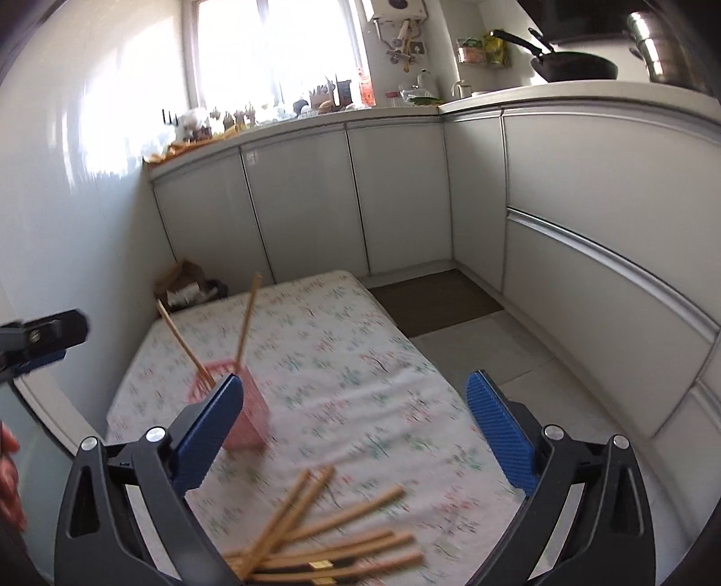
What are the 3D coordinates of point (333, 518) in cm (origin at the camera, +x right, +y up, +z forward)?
(-2.3, -22.4, 21.8)

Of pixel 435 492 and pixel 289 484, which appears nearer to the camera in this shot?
pixel 435 492

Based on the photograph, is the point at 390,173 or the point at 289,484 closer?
the point at 289,484

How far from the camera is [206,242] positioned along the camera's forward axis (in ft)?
3.210

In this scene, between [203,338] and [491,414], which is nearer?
[491,414]

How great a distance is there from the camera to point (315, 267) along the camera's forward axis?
112.5 cm

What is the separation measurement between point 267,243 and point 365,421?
2.863ft

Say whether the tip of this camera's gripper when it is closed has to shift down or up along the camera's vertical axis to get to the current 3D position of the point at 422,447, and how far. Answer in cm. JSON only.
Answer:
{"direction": "down", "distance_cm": 13.4}

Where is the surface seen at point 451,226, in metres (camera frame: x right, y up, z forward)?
(0.423, 0.320, 1.156)

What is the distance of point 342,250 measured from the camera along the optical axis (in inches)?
43.86

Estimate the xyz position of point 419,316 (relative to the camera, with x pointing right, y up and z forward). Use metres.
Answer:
(0.242, -0.066, 1.041)

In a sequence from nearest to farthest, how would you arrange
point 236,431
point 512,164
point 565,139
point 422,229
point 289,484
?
point 289,484
point 236,431
point 565,139
point 512,164
point 422,229

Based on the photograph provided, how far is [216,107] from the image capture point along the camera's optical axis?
119.7 cm

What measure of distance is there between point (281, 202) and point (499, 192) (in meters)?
0.767

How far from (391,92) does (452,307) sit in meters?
1.222

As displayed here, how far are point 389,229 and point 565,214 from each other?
70.9 cm

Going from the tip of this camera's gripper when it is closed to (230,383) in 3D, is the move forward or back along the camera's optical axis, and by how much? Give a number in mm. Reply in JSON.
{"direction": "back", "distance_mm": 31}

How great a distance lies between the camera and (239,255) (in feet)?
3.383

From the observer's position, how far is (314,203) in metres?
1.002

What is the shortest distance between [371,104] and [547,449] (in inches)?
66.14

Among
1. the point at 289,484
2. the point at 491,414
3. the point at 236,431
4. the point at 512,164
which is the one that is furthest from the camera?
the point at 512,164

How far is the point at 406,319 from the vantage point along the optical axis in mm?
1036

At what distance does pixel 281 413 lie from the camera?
1.185 ft

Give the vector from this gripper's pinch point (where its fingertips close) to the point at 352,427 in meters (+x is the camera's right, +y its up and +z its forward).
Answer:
(-0.005, -0.125, 0.196)

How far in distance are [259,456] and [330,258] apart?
0.901m

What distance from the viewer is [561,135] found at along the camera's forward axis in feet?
1.403

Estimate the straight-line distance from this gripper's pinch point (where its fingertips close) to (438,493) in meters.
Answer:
0.207
